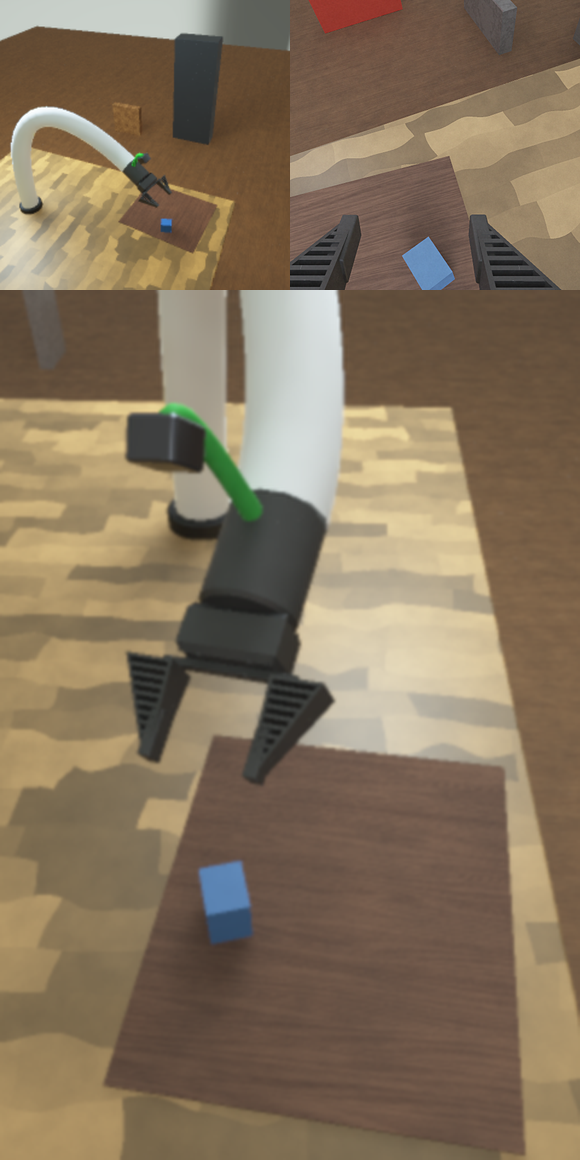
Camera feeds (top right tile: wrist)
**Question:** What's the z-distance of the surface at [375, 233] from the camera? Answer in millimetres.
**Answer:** 324 mm.

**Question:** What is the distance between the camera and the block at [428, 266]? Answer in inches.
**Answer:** 10.3 in.

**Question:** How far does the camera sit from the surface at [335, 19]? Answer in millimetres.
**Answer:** 1778 mm.

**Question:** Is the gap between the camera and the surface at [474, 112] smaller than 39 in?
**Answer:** Yes.

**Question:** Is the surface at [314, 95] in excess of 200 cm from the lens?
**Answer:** No.

